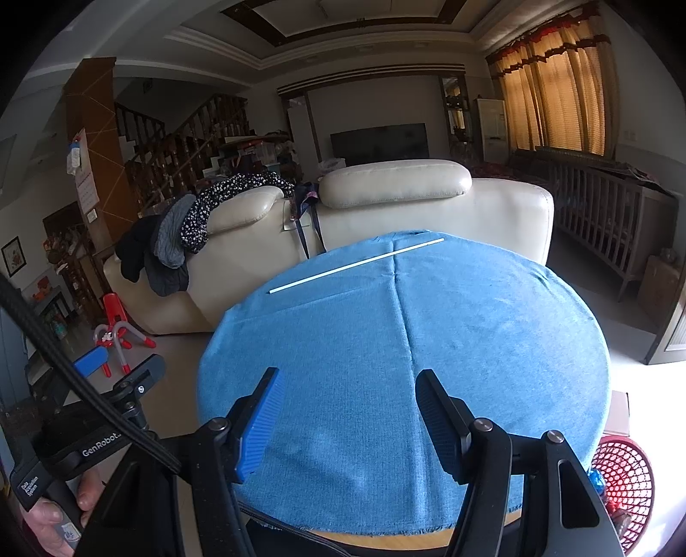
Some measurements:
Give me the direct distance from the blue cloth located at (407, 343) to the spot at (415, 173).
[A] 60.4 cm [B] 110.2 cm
A
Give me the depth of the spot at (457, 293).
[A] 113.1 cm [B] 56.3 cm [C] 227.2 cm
B
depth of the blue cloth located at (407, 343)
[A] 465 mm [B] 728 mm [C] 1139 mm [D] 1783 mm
A
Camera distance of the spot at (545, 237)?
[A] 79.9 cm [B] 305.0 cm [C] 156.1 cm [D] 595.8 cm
A
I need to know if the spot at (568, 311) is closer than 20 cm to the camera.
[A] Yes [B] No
B
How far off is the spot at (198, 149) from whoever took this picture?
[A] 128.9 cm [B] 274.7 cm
B
